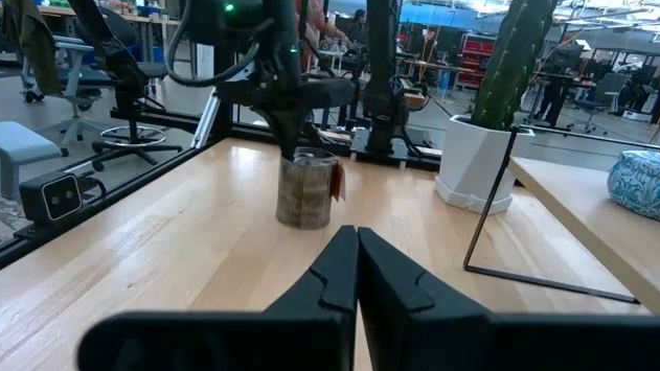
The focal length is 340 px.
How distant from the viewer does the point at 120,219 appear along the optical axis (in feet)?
1.365

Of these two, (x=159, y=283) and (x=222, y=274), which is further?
(x=222, y=274)

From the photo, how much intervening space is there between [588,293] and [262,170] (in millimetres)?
508

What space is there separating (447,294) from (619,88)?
492.3 cm

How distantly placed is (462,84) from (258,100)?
375.0 centimetres

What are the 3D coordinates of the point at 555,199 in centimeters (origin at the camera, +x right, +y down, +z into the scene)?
(16.3, 1.0, 24.4)

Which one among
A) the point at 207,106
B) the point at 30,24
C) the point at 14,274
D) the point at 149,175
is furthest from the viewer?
the point at 30,24

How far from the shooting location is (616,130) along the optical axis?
366.2 centimetres

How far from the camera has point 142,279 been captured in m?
0.327

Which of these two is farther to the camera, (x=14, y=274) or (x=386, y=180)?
(x=386, y=180)

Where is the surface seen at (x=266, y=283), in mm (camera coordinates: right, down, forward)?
(-65, 100, 345)

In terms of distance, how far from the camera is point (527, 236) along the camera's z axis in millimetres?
514

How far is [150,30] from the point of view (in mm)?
3497

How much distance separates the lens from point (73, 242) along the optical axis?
0.364 metres

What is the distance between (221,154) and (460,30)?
3588 millimetres

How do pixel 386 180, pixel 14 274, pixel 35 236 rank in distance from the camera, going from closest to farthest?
pixel 14 274, pixel 35 236, pixel 386 180

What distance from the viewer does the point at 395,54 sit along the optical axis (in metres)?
0.630

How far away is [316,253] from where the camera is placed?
0.405 meters

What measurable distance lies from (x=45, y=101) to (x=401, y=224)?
3.817 meters

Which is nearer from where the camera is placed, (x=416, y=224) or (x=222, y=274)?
(x=222, y=274)

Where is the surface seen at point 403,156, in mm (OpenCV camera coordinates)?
(159, -64, 738)

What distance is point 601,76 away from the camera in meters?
3.702

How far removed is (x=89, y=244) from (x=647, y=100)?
5.033 meters
